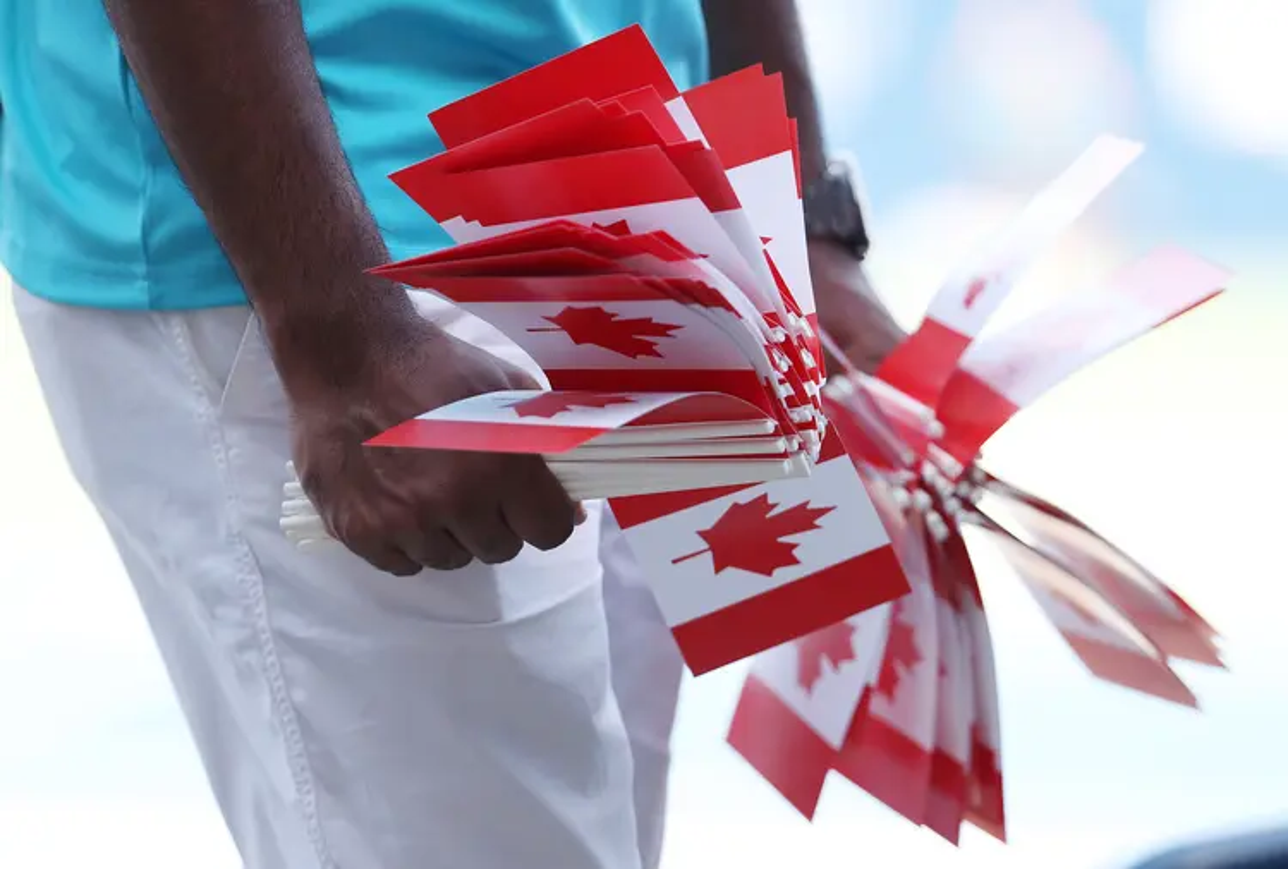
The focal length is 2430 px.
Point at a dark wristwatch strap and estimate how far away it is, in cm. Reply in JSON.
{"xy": [835, 210], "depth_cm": 108.4}
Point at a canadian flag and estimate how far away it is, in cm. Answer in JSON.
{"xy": [564, 419], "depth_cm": 77.6}
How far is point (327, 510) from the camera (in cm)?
84.7
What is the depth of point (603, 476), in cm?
81.3
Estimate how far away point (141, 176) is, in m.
0.908
